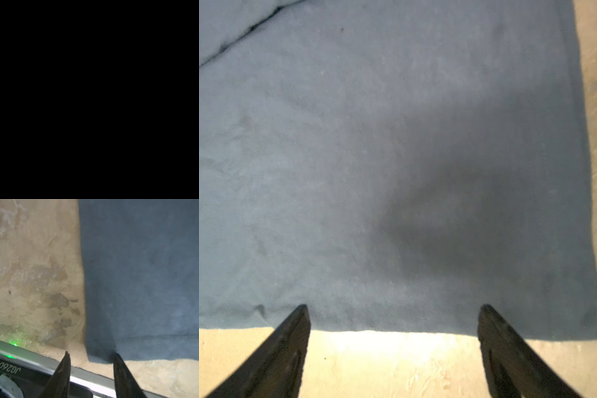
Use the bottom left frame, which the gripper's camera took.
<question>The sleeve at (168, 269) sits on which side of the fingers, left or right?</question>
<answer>Right.</answer>
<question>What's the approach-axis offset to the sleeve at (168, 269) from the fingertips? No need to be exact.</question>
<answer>0.01 m.</answer>
